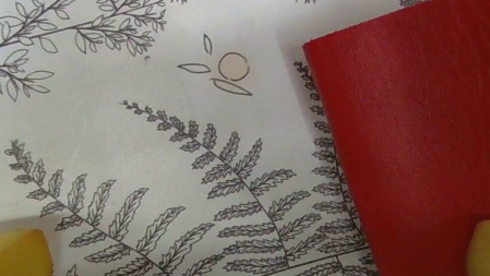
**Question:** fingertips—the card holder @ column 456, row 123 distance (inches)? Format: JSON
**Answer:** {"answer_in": 2}

